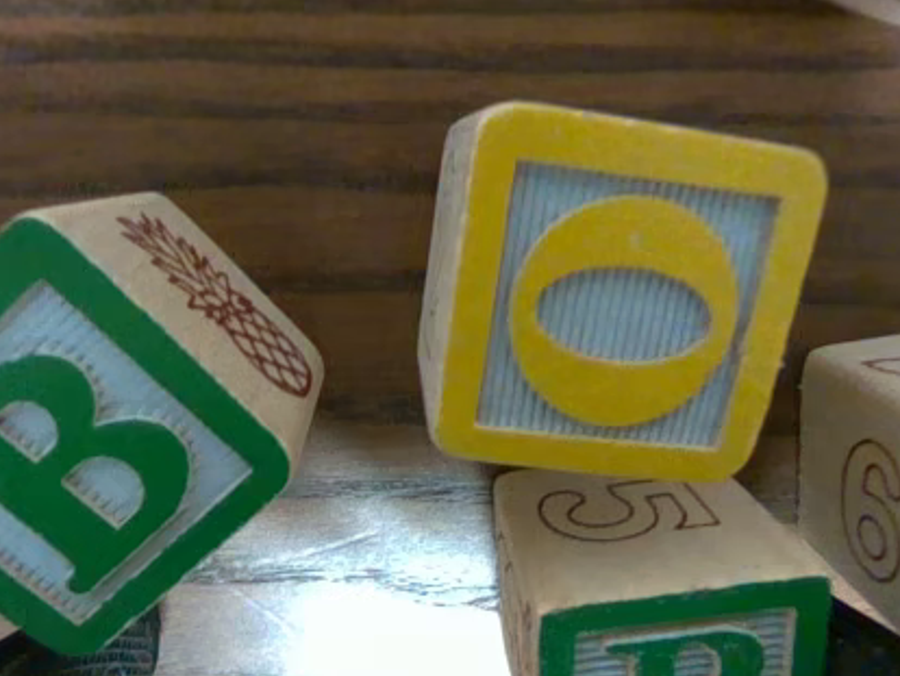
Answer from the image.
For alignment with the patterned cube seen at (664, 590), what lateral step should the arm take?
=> right by 22 millimeters
